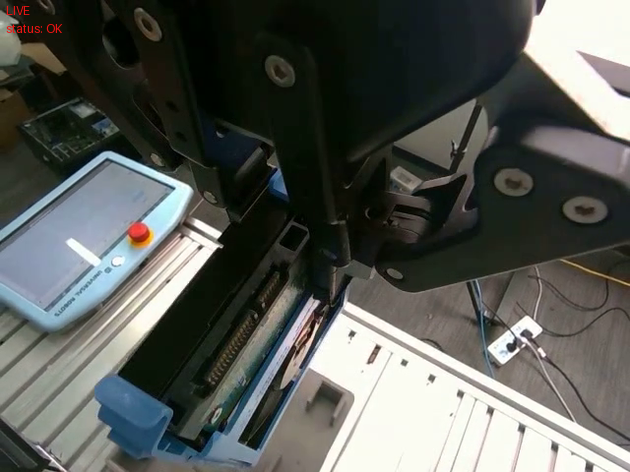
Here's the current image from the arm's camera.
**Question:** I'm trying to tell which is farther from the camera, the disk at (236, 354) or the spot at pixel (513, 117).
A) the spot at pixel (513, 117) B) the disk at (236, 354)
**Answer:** B)

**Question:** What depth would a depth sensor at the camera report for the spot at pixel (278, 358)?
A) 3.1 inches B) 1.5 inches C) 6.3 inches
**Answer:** C)

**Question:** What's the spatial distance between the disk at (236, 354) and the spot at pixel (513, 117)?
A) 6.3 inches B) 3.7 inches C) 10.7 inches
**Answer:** B)

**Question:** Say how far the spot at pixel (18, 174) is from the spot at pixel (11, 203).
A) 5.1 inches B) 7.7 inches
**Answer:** B)

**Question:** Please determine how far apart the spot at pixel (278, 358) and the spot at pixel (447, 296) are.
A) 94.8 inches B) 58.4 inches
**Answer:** B)

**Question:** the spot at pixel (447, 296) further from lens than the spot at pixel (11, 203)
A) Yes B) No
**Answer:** B)

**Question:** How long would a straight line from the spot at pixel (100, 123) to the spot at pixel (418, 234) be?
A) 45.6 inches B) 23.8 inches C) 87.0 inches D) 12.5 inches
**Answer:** C)

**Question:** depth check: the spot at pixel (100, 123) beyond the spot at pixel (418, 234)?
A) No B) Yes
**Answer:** B)

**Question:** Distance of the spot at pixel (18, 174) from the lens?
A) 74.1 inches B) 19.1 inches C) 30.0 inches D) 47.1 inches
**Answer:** A)

